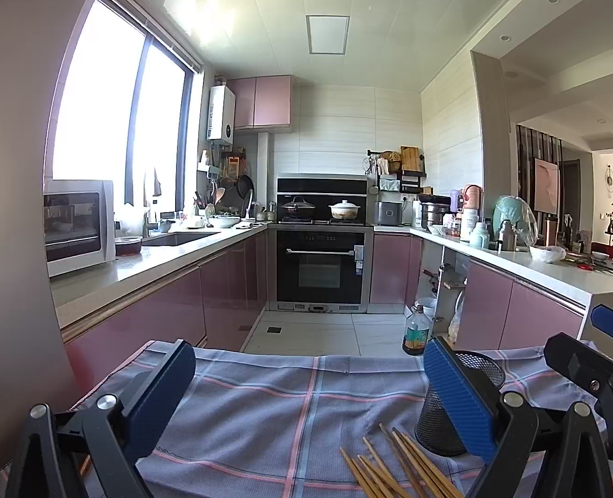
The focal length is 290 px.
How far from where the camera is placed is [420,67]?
2.057 metres

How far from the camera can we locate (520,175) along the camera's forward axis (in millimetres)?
2747

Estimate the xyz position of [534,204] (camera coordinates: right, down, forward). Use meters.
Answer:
(2.924, -0.603, 2.783)

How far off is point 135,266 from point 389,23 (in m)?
2.087

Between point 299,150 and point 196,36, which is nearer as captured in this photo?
point 196,36

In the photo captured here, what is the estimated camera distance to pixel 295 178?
279.4cm

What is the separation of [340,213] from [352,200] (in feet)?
1.018

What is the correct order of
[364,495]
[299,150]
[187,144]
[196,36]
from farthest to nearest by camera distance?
[299,150] > [187,144] > [196,36] > [364,495]

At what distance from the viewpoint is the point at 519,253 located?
1.141 meters

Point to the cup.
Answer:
(446, 424)

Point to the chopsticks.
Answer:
(401,493)

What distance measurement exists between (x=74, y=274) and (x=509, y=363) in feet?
3.316

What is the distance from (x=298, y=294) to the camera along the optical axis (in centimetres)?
252.9

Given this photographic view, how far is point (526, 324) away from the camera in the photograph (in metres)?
0.786

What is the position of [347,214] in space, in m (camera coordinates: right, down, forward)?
(0.370, -0.314, 2.544)

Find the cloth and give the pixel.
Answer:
(261, 424)

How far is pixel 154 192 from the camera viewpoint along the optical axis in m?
1.227

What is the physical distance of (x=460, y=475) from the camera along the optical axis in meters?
0.190

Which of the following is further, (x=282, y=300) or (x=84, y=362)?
(x=282, y=300)

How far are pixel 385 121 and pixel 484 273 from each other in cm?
217.9
